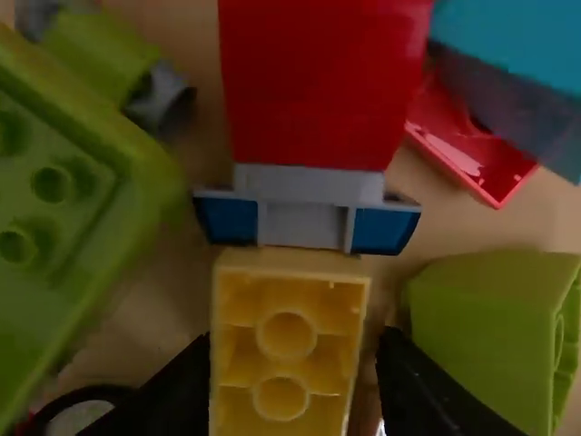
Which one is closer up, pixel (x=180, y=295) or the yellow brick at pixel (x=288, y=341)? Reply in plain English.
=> Looks like the yellow brick at pixel (x=288, y=341).
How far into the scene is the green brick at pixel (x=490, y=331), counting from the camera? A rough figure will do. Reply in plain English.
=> Its depth is about 3 inches.
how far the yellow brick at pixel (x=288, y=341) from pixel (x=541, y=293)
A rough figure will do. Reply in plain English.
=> That's roughly 2 inches.
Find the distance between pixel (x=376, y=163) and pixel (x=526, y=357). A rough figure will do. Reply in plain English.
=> Somewhere around 2 inches.
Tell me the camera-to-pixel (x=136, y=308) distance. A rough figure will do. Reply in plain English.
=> It's 4 inches away.
